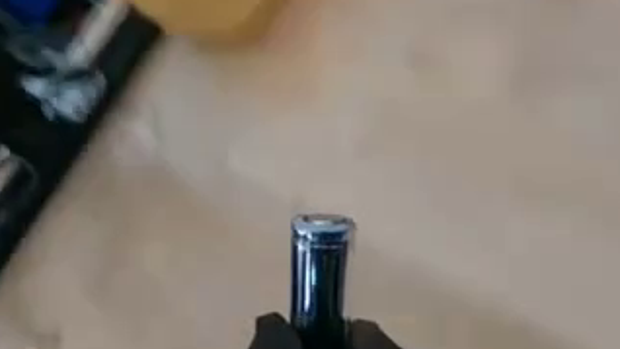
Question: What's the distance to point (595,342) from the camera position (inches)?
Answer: Roughly 9.9 inches.

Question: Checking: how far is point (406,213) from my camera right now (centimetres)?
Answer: Roughly 33.8 centimetres.

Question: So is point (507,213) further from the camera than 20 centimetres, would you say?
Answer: Yep.

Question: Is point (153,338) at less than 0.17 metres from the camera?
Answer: Nope.

